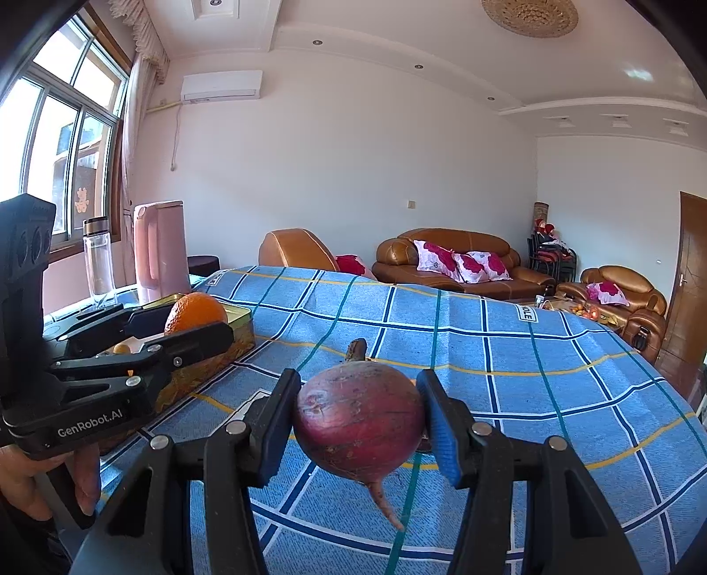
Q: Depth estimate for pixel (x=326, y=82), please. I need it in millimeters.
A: approx. 2093 millimeters
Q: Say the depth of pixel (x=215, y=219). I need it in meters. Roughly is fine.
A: approx. 2.23 meters
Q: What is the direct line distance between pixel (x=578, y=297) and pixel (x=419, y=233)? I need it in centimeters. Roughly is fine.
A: approx. 199 centimeters
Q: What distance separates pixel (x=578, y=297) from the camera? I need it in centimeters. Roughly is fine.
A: approx. 227 centimeters
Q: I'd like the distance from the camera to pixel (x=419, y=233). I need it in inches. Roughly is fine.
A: approx. 110 inches
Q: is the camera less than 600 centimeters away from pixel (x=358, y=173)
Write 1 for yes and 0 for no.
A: 1
